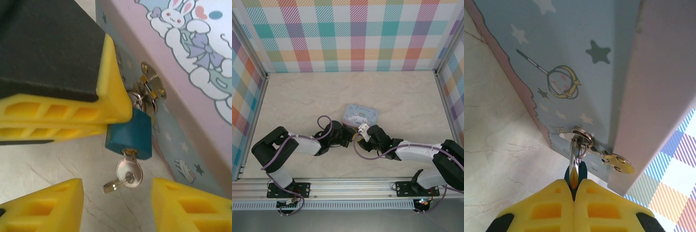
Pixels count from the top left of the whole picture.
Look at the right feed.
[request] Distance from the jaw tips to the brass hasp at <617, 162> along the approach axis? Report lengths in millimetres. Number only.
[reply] 12
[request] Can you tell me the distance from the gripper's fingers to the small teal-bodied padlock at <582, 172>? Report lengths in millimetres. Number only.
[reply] 10
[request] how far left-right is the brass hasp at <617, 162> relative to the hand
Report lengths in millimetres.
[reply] right 22
